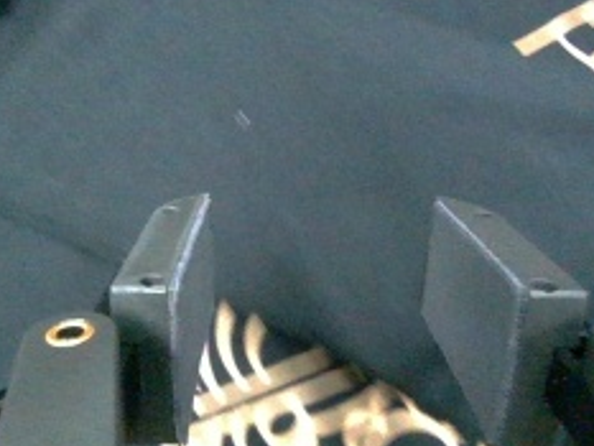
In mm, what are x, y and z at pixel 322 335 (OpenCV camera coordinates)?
(7, 32, 158)

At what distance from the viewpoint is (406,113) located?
0.190m

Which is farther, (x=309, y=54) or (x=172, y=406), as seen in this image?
(x=309, y=54)

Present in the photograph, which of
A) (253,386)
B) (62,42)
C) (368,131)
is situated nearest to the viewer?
(253,386)

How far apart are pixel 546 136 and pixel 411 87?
0.153 feet

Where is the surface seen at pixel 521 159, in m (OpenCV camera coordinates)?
(0.071, -0.020, 0.181)

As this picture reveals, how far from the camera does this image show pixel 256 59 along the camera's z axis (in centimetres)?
20.4

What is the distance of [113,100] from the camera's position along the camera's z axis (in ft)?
0.650

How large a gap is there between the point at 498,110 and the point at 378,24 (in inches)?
2.22

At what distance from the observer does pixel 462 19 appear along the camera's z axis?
0.211 metres

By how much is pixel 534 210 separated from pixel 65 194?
0.149 meters

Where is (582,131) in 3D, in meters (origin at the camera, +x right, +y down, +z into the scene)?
(0.093, -0.030, 0.185)

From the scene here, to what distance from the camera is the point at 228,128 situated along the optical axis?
191mm

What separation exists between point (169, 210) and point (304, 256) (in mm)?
72

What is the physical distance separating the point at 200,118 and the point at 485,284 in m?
0.134

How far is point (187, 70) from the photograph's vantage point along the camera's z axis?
0.204 meters

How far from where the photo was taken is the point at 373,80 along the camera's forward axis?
19.8 cm

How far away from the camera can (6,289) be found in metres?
0.166

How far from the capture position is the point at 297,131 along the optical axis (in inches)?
7.44

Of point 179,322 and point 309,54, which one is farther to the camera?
point 309,54

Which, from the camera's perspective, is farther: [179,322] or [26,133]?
[26,133]

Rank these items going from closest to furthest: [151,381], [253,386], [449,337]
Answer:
1. [151,381]
2. [449,337]
3. [253,386]
